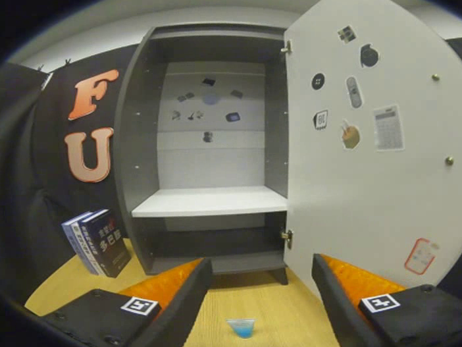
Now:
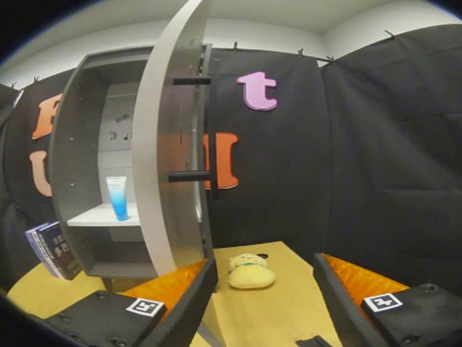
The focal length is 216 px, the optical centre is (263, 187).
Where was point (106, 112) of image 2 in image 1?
[166, 91]
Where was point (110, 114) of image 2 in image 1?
[171, 92]
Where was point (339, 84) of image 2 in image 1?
hidden
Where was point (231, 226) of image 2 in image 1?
hidden
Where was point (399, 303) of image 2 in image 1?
on the gripper
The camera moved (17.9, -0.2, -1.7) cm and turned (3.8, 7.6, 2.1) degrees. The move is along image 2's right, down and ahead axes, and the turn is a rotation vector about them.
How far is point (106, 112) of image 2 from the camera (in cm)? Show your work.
Match in image 1: (166, 91)
Lens distortion: too large to triangulate
Depth ≈ 63.8 cm
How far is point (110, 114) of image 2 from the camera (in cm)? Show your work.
Match in image 1: (171, 92)
Lens distortion: too large to triangulate
Depth ≈ 64.6 cm
